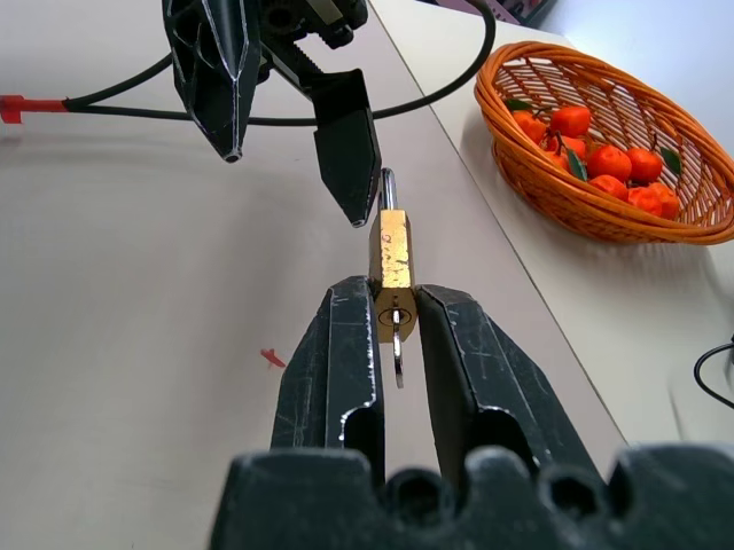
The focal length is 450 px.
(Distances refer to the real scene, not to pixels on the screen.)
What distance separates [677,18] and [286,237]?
660 millimetres

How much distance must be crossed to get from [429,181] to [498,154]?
0.289 feet

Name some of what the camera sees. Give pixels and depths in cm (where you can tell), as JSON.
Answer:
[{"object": "key", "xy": [397, 350]}, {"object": "brass padlock", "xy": [392, 265], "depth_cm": 10.8}]

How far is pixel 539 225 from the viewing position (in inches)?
15.93

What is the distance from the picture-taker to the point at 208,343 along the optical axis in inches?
9.39

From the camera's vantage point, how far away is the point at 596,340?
0.341 m

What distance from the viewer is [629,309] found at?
1.237ft

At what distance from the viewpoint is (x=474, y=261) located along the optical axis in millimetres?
349

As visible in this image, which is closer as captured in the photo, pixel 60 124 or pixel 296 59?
pixel 296 59

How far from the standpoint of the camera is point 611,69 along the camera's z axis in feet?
1.644

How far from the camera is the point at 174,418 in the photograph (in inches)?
8.31

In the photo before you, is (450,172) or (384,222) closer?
(384,222)

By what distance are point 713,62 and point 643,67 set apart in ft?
0.317

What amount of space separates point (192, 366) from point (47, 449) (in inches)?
2.64

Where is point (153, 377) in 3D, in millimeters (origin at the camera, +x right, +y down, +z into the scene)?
(-101, 51, 218)

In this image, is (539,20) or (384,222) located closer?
(384,222)

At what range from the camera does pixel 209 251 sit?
0.272m

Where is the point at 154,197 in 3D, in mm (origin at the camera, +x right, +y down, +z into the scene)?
(-129, -47, 280)
